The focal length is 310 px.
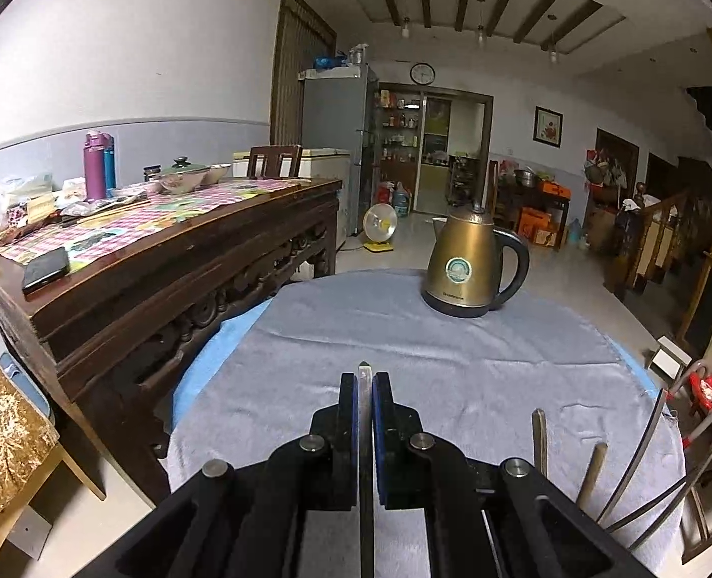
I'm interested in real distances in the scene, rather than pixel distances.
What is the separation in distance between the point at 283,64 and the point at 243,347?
2799mm

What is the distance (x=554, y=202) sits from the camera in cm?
352.4

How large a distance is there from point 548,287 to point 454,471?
9.390 ft

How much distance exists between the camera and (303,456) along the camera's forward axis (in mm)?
74

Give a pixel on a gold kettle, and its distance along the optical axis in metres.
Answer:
[465,274], 0.584 metres

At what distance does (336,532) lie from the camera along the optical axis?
226 millimetres

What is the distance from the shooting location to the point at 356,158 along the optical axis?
2.847 m

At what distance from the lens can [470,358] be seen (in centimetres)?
48.9

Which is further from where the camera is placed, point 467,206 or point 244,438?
point 467,206

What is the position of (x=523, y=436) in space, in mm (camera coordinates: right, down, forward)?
(224, 195, 334)

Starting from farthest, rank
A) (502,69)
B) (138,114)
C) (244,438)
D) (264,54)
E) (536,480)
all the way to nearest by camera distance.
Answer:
(502,69) > (264,54) > (138,114) > (244,438) > (536,480)

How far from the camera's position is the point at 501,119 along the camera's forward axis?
3.803 meters

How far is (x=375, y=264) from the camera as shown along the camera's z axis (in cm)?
252.3

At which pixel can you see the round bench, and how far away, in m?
[218,344], 0.469 m

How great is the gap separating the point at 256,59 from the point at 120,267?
7.889 feet

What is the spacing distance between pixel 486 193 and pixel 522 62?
7.638ft

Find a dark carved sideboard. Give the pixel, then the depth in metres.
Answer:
(168,279), 0.372 metres

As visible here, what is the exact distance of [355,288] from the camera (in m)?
0.706

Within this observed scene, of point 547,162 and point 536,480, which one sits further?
point 547,162

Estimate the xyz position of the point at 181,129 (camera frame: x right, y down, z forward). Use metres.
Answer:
(-0.980, -0.906, 1.368)

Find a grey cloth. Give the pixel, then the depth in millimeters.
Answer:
[410,359], 483 millimeters
